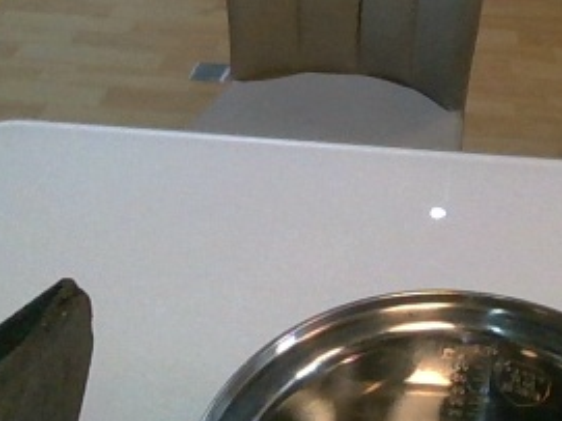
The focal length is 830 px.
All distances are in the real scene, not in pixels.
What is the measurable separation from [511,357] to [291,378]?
4.34 inches

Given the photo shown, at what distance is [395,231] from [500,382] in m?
0.312

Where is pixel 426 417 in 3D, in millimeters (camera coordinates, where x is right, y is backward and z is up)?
(74, -425, -105)

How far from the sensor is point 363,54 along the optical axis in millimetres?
1522

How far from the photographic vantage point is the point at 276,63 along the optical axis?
1.559 m

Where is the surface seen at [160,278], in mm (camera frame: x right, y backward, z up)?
(-94, -673, -53)

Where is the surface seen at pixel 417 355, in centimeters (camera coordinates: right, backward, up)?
(6.8, -41.1, -7.1)

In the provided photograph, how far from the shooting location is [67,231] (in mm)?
726

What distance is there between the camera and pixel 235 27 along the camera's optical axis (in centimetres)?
150.9

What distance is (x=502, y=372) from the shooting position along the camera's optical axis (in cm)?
41.1

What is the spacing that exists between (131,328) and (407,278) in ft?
0.711

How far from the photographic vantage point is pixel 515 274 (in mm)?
668

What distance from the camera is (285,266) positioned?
68.4cm

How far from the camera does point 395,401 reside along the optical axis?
1.377 ft

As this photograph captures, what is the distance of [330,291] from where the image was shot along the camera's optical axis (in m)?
0.656

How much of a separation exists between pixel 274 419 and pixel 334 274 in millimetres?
297
